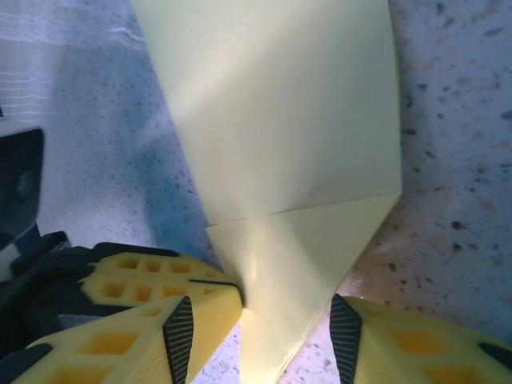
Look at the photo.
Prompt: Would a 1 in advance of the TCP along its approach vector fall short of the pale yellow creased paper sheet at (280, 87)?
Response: yes

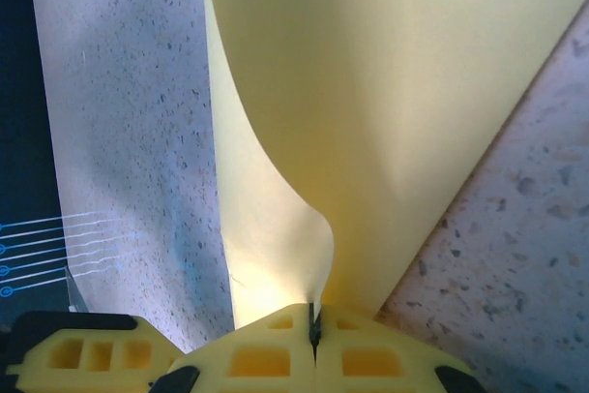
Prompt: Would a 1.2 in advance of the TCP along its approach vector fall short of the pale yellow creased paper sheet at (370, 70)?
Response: no

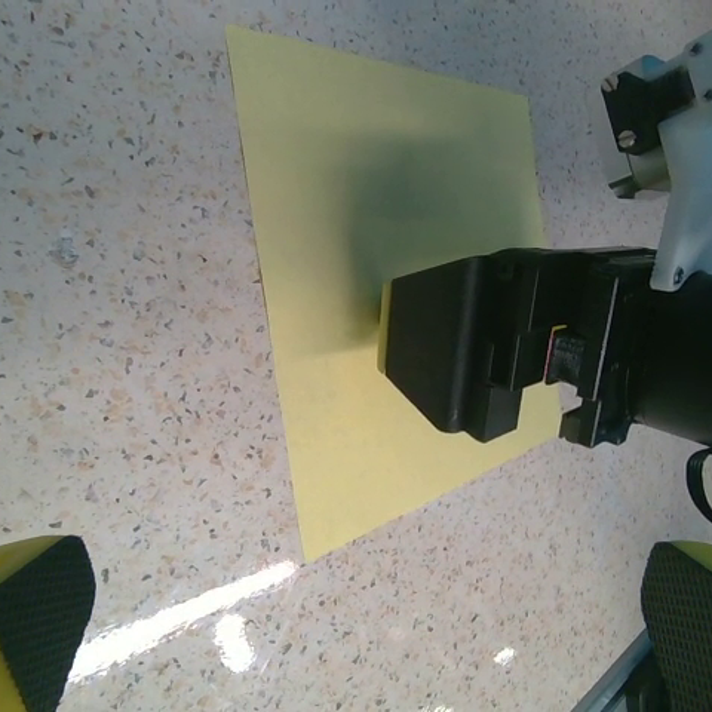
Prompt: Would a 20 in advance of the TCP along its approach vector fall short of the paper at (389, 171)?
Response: no

